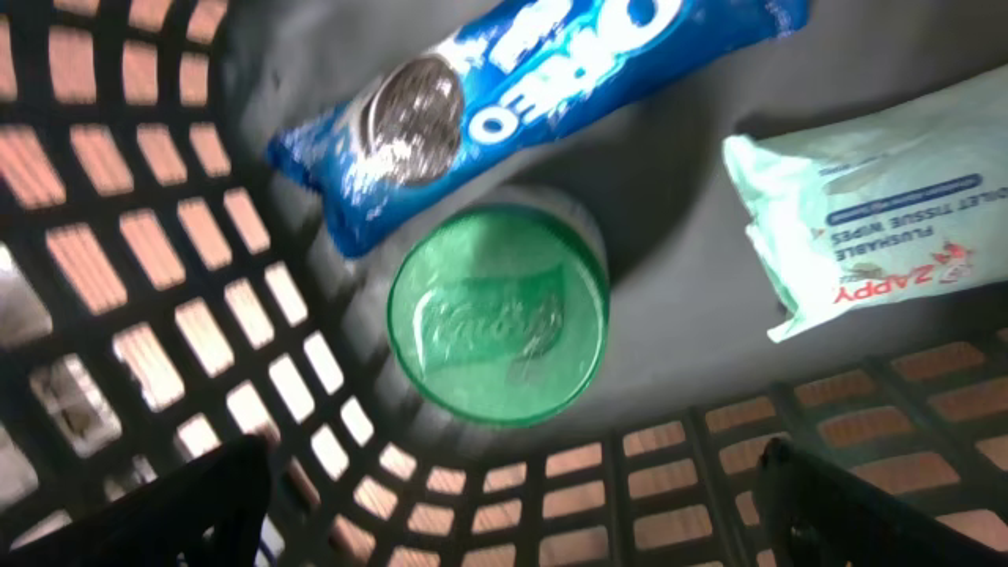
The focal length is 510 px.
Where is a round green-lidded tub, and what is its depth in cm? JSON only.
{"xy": [498, 296], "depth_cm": 14.6}
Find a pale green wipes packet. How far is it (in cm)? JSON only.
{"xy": [873, 191], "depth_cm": 17.5}
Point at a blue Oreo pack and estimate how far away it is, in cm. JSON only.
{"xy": [552, 62], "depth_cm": 18.1}
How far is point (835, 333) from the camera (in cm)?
20.4
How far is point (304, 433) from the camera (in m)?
0.21
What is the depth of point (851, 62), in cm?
18.5
